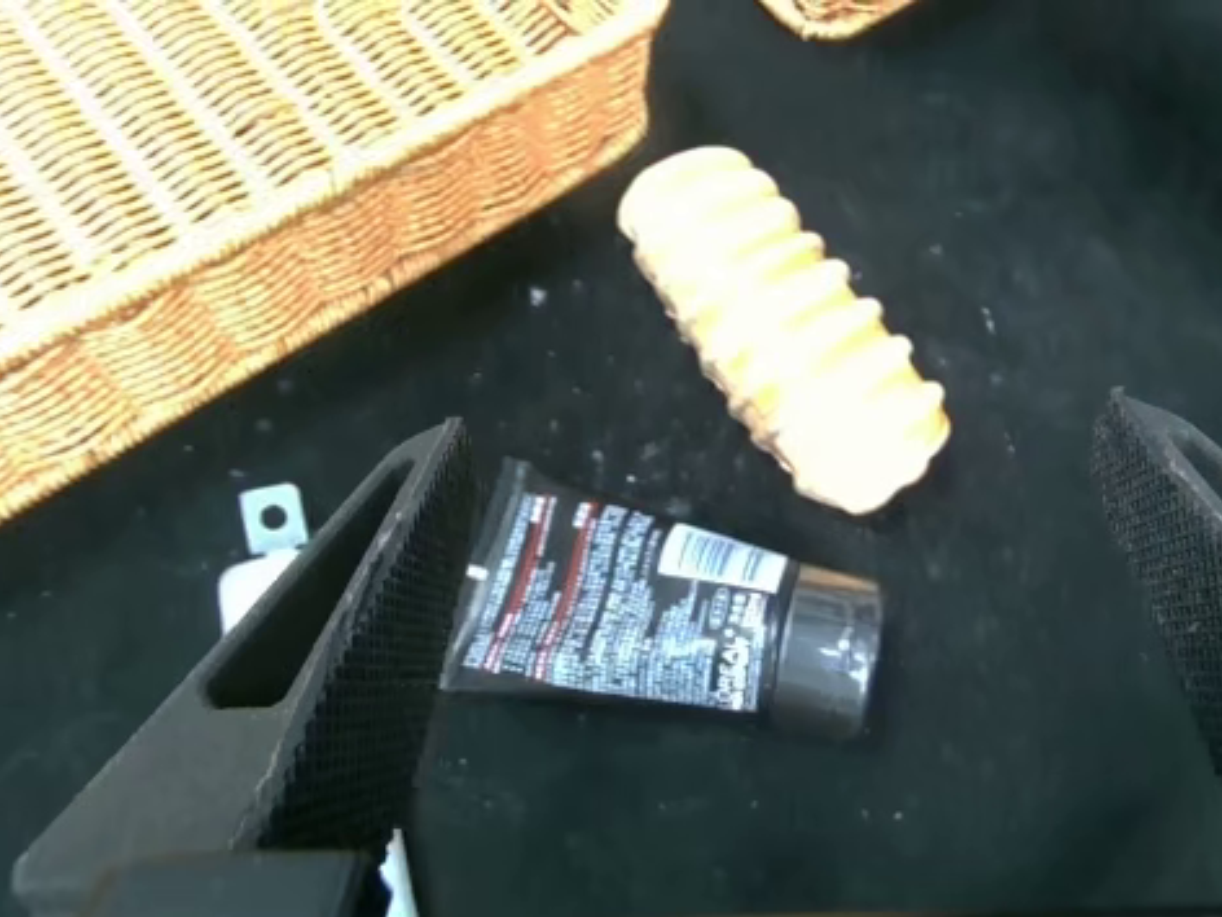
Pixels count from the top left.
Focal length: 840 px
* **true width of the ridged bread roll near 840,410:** 61 mm
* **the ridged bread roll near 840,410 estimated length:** 143 mm
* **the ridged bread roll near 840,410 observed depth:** 274 mm
